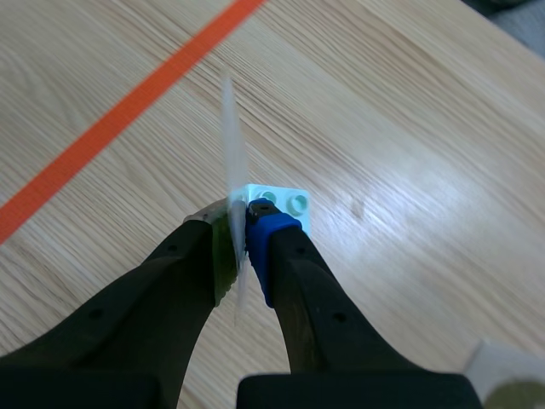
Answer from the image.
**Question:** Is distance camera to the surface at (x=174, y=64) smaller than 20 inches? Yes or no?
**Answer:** yes

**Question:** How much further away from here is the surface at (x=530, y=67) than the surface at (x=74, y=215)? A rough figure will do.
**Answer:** approximately 3 inches

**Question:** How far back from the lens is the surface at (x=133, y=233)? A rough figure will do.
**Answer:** approximately 9 inches

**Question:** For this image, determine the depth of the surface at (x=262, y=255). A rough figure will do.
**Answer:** approximately 4 inches

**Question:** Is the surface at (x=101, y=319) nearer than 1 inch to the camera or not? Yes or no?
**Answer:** no

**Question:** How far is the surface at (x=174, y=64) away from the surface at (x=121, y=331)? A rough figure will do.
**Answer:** approximately 10 inches

